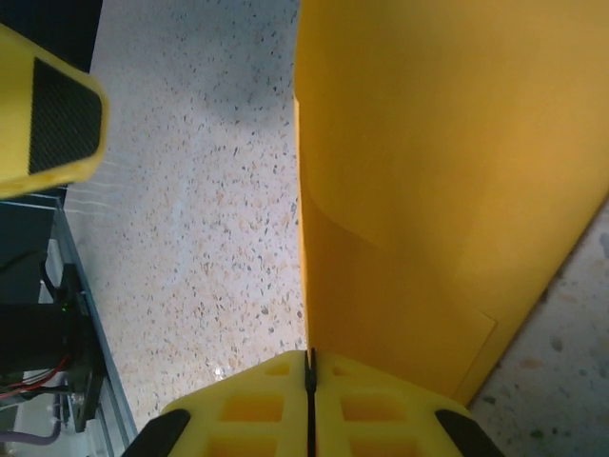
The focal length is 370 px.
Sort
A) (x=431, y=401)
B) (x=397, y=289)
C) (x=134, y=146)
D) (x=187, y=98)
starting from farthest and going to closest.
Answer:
1. (x=134, y=146)
2. (x=187, y=98)
3. (x=397, y=289)
4. (x=431, y=401)

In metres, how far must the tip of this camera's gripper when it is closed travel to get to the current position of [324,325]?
0.014

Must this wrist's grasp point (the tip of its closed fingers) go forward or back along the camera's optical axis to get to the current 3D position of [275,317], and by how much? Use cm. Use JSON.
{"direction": "forward", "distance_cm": 4.7}

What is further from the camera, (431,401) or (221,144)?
(221,144)

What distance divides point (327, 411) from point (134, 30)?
1.284 feet

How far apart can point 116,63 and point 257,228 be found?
0.342m

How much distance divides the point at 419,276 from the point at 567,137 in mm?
43

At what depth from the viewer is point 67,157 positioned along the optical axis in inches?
3.73

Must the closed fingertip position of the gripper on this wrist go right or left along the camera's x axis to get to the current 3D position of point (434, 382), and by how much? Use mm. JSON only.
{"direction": "right", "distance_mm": 29}

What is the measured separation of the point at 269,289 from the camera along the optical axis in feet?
0.474

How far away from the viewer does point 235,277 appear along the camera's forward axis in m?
0.164

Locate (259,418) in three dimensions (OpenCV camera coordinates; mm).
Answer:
(-9, 35, 70)

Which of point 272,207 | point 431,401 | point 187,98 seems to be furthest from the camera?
point 187,98

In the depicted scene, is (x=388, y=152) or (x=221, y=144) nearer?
(x=388, y=152)

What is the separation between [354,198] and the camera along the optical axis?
0.108m

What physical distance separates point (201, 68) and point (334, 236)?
0.162m

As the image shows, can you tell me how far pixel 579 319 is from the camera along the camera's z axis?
7.0cm

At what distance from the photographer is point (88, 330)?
13.12 inches

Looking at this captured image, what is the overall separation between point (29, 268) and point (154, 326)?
0.533 metres

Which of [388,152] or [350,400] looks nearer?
[350,400]

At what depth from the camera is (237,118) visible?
0.585 ft

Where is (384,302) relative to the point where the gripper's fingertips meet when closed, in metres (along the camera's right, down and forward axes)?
(0.020, -0.016, 0.006)

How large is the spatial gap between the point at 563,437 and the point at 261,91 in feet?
0.506

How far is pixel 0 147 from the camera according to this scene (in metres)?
0.095

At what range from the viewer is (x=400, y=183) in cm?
10.0

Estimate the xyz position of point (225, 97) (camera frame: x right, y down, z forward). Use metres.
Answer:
(-0.041, -0.069, 0.189)

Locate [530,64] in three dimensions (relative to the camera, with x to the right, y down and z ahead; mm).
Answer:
(48, -36, 79)
